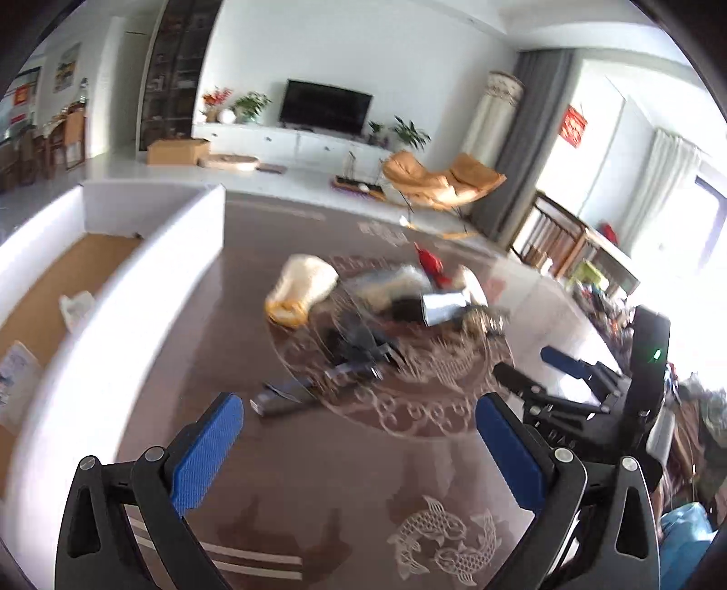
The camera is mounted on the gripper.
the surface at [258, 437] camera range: 8.1 in
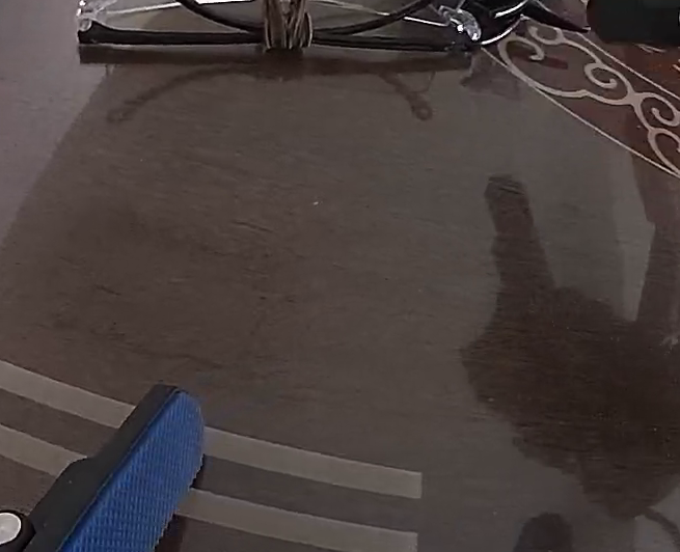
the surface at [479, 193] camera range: 7.0 in
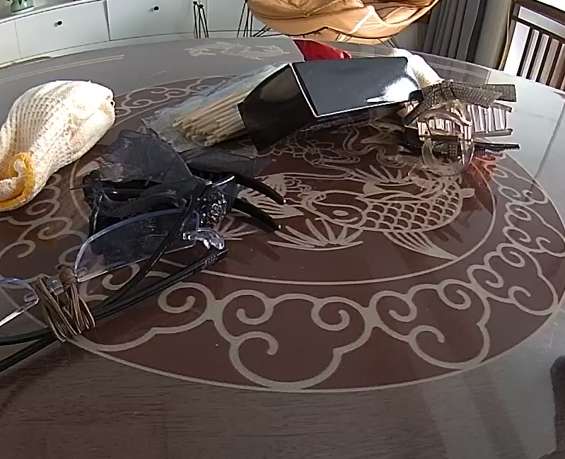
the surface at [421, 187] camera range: 9.7 in
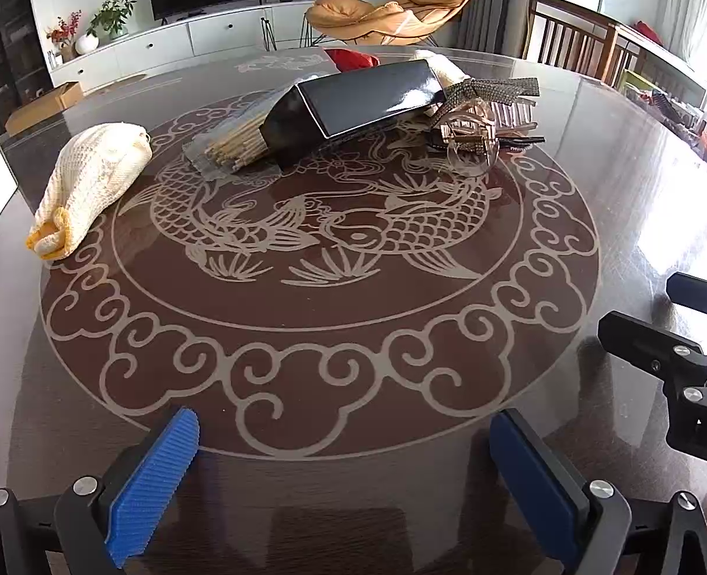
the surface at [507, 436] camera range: 3.7 in
